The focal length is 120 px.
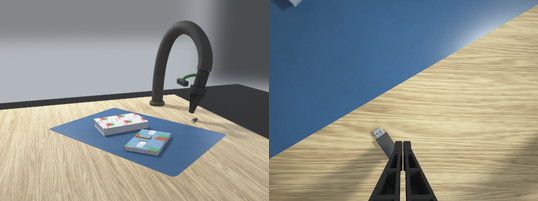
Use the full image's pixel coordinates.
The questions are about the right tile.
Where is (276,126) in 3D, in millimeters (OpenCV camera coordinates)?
(-183, 38, 168)

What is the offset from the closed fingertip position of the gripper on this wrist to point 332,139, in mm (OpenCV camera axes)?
(-105, -1, 31)

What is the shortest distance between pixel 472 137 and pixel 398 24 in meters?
0.21

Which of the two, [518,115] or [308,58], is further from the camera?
[518,115]

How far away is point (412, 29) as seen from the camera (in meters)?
0.18

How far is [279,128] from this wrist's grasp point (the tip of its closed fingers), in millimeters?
180

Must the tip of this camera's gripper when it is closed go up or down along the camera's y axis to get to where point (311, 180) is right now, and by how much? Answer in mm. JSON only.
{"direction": "down", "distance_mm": 59}

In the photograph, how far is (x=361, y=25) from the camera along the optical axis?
174mm

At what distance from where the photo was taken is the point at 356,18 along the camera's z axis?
0.17 meters

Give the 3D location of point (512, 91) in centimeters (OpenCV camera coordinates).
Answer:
(17.7, -1.5, 19.1)

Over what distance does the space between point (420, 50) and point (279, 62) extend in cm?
20.4

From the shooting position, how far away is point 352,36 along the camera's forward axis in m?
0.17

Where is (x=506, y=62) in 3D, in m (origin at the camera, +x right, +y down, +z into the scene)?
(0.167, -0.061, 0.189)

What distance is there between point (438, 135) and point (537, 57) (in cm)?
20.8

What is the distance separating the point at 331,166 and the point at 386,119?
0.11 m

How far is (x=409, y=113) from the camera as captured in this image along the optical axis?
0.18 meters

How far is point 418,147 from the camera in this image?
0.597ft

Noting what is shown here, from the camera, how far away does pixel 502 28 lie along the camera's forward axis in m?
0.19

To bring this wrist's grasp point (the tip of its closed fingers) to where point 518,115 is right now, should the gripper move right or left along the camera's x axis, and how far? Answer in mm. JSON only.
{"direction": "right", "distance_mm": 190}

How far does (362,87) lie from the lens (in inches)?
6.89

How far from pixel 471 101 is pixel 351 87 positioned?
18.9 cm

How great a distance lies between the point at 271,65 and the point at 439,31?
0.822 ft

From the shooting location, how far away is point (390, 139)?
17.2cm

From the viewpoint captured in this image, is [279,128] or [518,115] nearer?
[279,128]
